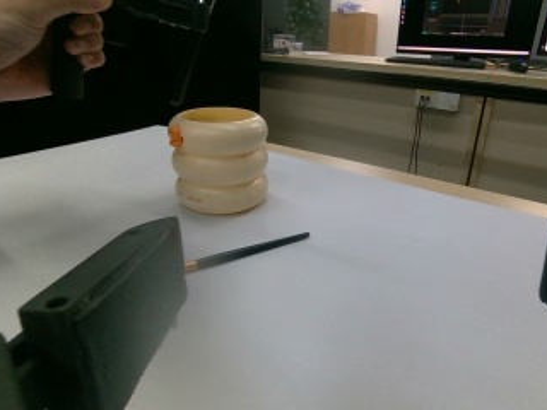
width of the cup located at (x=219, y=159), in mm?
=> Roughly 95 mm.
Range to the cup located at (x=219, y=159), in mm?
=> Around 369 mm.
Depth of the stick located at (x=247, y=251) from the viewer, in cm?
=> Its depth is about 33.2 cm.
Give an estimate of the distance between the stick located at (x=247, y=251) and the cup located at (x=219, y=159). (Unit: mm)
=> 101 mm or so.
